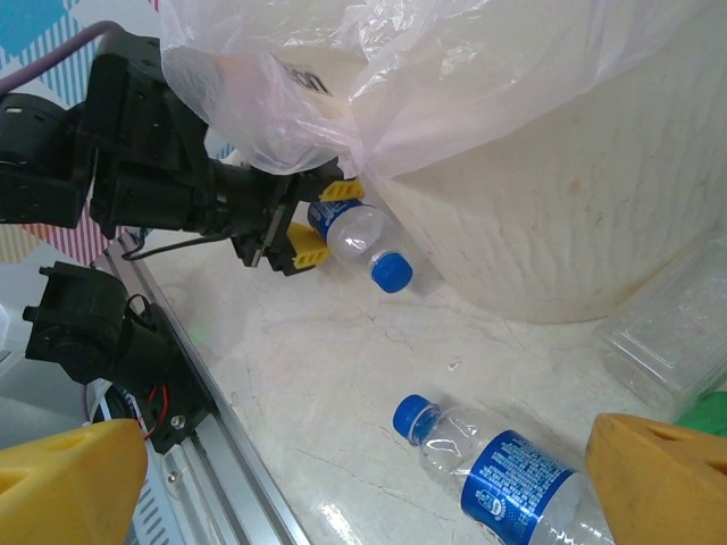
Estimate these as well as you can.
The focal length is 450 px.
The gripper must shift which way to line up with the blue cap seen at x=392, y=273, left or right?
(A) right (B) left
(A) right
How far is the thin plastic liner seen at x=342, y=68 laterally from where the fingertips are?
left by 7 mm
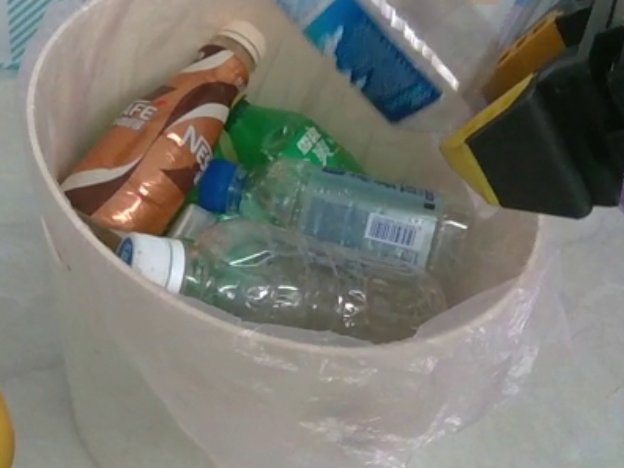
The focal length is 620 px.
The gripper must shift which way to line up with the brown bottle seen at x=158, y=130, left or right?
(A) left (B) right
(A) left
